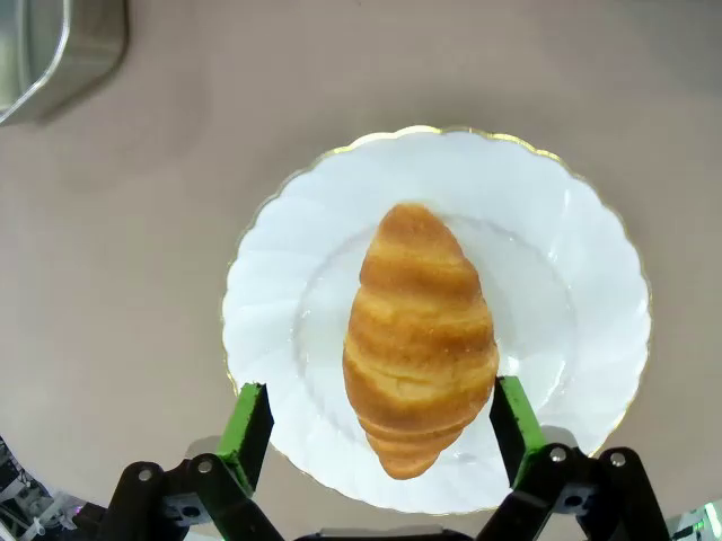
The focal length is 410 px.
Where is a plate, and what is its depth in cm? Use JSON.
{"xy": [563, 258], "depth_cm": 16.4}
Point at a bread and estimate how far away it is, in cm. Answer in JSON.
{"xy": [417, 338], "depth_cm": 15.3}
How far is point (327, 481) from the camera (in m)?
0.23
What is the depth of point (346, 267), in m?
0.19
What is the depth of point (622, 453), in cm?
8.6
